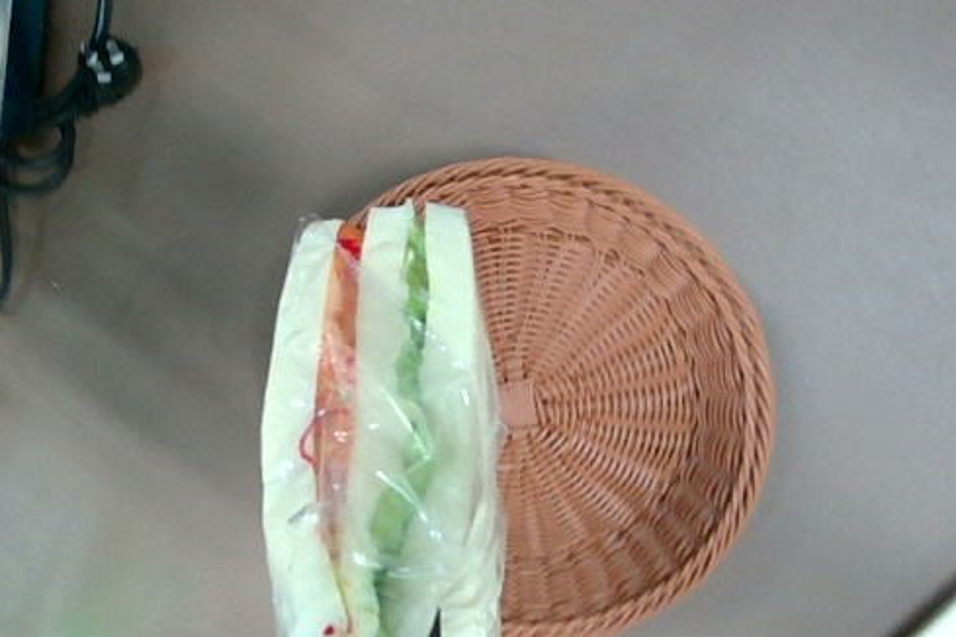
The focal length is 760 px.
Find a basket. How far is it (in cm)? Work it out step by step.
Position in the image: (628, 342)
Opposite edges: (532, 160), (670, 602)
Apparent size = √((670 − 532)² + (602 − 160)²) = 463 px
Actual size ≈ 26.5 cm
Distance = focal length × actual size / apparent size = 760 × 26.5 / 463 = 43.5 cm
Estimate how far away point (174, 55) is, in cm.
48.9
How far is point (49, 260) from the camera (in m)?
0.554
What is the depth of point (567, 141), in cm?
44.3
